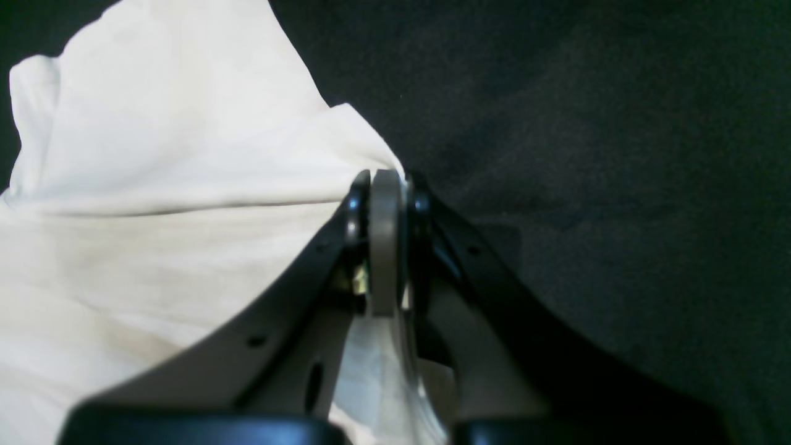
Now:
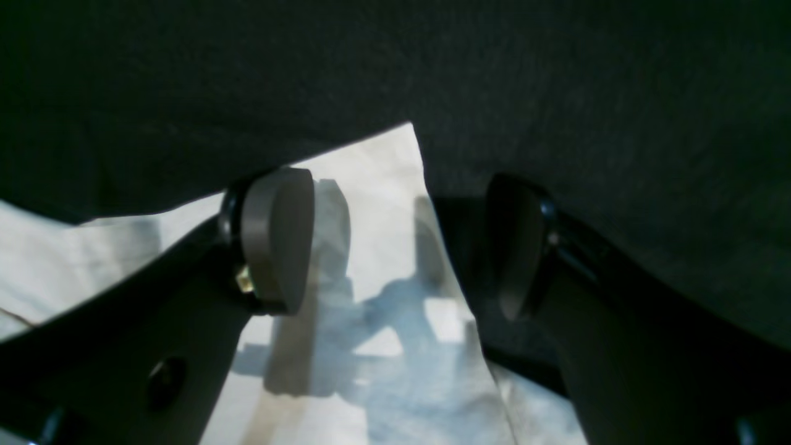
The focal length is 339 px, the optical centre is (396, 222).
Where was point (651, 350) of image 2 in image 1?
on the gripper
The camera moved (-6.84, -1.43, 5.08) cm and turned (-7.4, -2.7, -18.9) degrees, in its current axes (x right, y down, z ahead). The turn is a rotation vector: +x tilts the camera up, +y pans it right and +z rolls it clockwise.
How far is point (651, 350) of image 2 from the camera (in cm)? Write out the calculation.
Same point in image 1: it moves with the camera, so can't triangulate
Depth by eye ~ 5.3 cm
